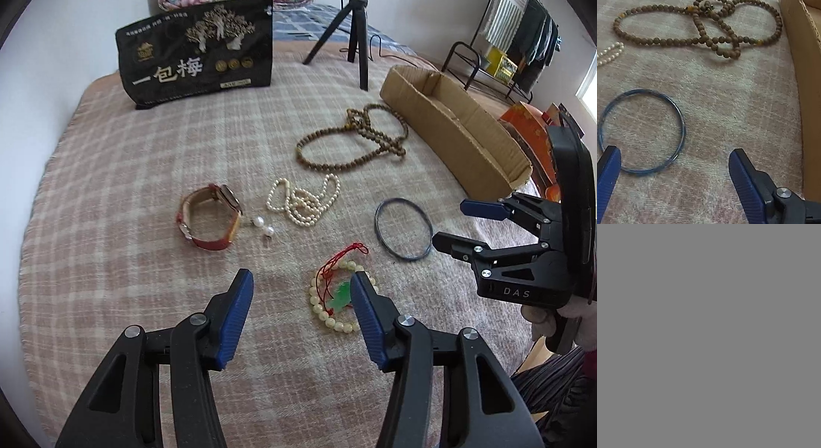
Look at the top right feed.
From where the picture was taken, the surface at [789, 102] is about 18.1 centimetres away.
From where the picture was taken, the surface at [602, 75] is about 17.4 centimetres away.
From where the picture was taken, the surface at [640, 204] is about 13.3 centimetres away.
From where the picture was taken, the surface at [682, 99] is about 17.2 centimetres away.
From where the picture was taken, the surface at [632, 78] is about 17.5 centimetres away.
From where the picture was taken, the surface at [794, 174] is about 15.4 centimetres away.
